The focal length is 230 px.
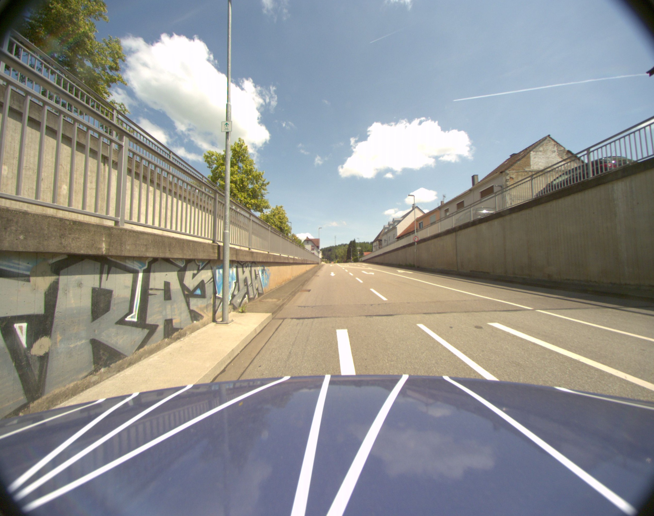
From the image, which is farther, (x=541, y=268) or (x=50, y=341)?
(x=541, y=268)

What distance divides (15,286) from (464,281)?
51.9 ft

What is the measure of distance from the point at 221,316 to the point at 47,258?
3730mm

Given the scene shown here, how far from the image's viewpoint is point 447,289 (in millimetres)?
10980

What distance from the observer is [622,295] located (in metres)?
7.07

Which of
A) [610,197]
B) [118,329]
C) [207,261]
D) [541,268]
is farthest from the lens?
[541,268]

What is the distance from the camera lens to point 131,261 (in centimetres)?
294

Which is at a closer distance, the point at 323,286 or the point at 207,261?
the point at 207,261

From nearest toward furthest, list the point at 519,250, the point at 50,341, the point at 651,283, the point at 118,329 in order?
the point at 50,341
the point at 118,329
the point at 651,283
the point at 519,250

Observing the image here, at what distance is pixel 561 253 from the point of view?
32.4ft

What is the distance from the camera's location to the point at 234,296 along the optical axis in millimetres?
6291

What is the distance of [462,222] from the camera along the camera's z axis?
57.0 ft

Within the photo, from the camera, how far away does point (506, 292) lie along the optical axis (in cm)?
942

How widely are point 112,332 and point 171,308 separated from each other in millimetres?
1064

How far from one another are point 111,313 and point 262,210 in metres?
22.5

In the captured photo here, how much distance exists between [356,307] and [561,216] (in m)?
9.91

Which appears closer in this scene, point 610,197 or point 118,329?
point 118,329

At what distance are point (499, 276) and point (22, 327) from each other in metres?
17.2

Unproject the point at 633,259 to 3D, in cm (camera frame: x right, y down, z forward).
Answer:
(1003, -2, 753)

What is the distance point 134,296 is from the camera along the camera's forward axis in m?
3.14

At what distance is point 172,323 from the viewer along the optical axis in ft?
12.6

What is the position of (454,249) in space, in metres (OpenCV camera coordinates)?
(10.13, -0.88, 18.37)

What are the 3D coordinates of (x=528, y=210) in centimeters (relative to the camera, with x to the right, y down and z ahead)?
(1001, -250, 1145)
